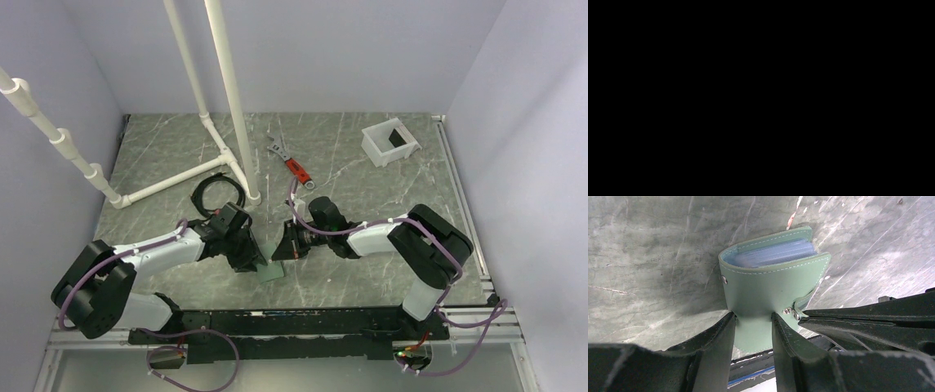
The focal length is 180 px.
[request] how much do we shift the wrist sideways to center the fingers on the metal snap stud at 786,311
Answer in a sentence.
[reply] The lateral move that lines the hand up with the metal snap stud at 786,311 is 2.7cm to the right.
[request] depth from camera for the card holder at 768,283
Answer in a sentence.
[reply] The card holder at 768,283 lies at roughly 11.6cm from the camera.
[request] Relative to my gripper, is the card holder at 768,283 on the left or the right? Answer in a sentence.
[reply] The lateral correction needed for the card holder at 768,283 is to the right.
